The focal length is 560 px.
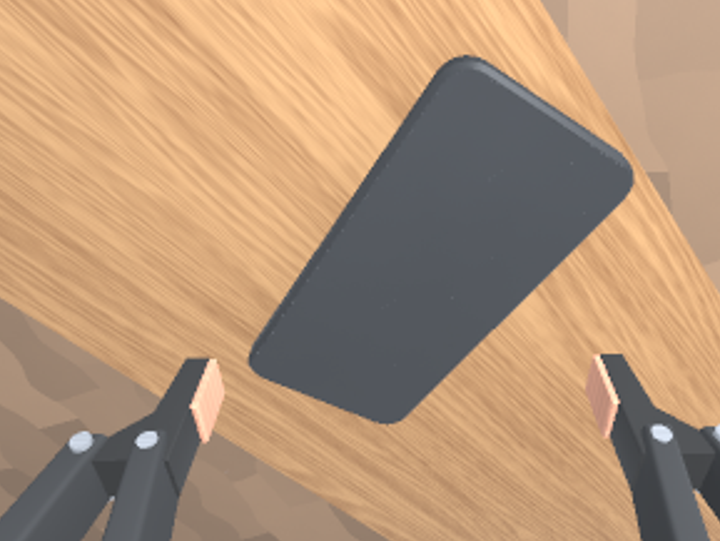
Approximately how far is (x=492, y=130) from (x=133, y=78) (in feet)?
0.33

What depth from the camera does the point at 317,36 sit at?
0.15 m

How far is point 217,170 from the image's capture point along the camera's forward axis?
6.95 inches

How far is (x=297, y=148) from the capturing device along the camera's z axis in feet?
0.56

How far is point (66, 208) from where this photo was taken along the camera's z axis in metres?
0.19

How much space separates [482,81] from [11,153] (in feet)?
0.46

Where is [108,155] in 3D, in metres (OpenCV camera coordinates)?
(-0.075, -0.035, 0.176)

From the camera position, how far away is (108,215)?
0.19m

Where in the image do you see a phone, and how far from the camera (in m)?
(439, 243), 0.177 m

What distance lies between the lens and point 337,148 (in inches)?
6.64

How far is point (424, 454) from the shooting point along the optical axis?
0.26 m

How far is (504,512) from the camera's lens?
0.29 m

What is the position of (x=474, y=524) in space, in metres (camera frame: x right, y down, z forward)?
(0.061, 0.132, 0.297)
